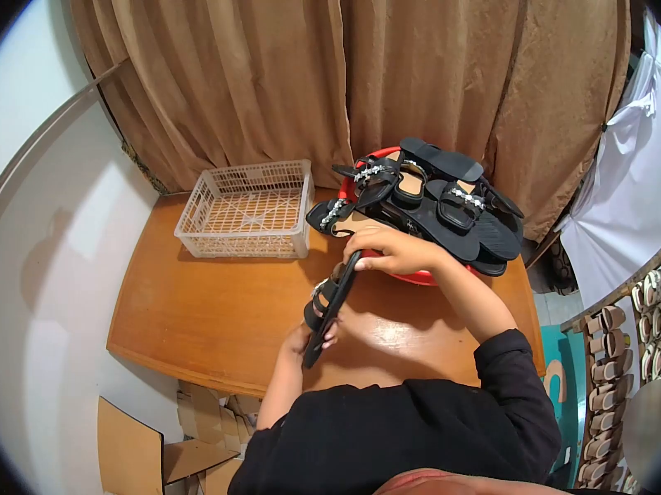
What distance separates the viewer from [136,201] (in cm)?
90.9

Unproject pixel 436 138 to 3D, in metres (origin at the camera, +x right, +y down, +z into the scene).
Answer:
(0.357, -0.368, 0.751)

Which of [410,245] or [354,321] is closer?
[410,245]

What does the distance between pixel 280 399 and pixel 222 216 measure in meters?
0.724

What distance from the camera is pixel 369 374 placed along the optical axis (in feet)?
1.878

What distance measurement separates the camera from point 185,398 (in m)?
1.077

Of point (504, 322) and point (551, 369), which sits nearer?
point (504, 322)

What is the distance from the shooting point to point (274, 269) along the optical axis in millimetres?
784

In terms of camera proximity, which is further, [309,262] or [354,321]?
[309,262]

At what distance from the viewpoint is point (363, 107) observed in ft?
2.117

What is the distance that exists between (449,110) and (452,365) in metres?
0.719

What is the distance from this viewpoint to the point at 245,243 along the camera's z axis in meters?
0.784

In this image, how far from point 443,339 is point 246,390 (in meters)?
0.559

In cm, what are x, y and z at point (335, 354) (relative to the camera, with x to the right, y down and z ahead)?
(1.2, 28.0, 62.0)

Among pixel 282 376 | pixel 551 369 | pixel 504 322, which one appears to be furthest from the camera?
pixel 551 369

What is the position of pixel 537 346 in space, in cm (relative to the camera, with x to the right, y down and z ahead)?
(62.4, 30.6, 53.5)

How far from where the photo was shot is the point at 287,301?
71.2 cm

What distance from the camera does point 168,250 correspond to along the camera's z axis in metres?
0.872

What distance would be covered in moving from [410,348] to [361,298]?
0.199 metres

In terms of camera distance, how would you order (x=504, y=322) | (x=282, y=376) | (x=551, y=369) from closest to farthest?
(x=504, y=322) → (x=282, y=376) → (x=551, y=369)

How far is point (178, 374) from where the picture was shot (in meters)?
0.614

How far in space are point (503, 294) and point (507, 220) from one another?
0.941 ft

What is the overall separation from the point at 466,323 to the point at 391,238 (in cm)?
18.4
